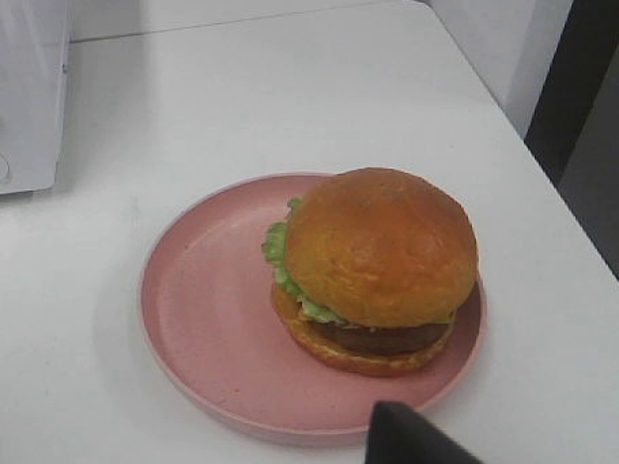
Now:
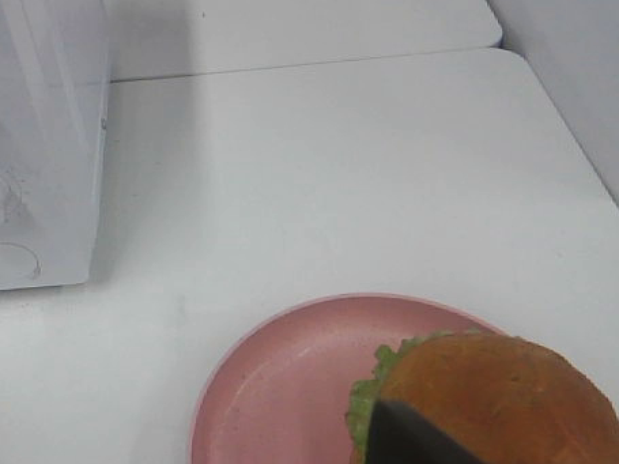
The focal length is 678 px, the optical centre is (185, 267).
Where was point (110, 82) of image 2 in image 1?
[71, 39]
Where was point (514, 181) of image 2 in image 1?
[416, 96]
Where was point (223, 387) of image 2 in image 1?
[168, 252]
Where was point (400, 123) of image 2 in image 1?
[322, 59]
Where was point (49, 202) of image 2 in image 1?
[16, 105]
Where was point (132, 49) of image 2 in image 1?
[90, 15]
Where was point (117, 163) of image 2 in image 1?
[78, 103]
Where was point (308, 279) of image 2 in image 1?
[242, 178]
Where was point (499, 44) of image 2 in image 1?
out of view
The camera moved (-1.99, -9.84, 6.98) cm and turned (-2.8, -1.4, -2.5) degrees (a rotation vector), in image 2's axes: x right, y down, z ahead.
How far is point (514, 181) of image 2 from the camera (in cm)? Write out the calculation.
Same point in image 1: (416, 96)
Lens distortion: small
With the camera's turn undone = (416, 96) rotated by (2.8, 1.4, 2.5) degrees = (446, 70)
Disparity in y = 70 - 181 = -111 px
Pixels from centre = 70 - 267 = -197 px
Depth = (focal length × move down - pixels from centre × move ahead) / disparity = (678 × (-9.84) - (-197) × 6.98) / (-111) = (-6671.52 - (-1375.06)) / (-111) = -5296.46 / (-111) = 47.7 cm
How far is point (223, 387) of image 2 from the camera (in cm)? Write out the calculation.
Same point in image 1: (168, 252)
Lens distortion: small
With the camera's turn undone = (168, 252) rotated by (2.8, 1.4, 2.5) degrees = (186, 218)
Disparity in y = 218 - 387 = -169 px
Pixels from centre = 218 - 267 = -49 px
Depth = (focal length × move down - pixels from centre × move ahead) / disparity = (678 × (-9.84) - (-49) × 6.98) / (-169) = (-6671.52 - (-342.02)) / (-169) = -6329.5 / (-169) = 37.5 cm
